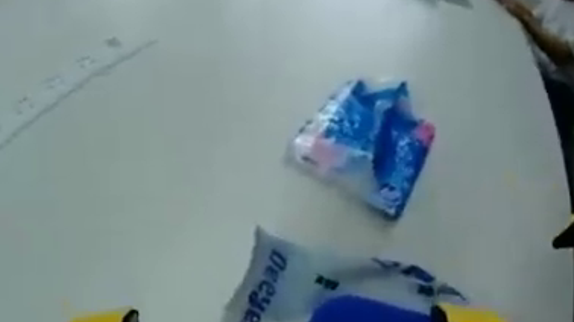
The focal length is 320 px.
How wide is the blue tissue pack located at [366, 143] where the fingers would close on it (cm)?
Answer: The blue tissue pack located at [366, 143] is approximately 10.9 cm in width.
How far into the scene is the blue tissue pack located at [366, 143], counting from the camera (cm)?
Answer: The blue tissue pack located at [366, 143] appears at a camera distance of 23.4 cm.
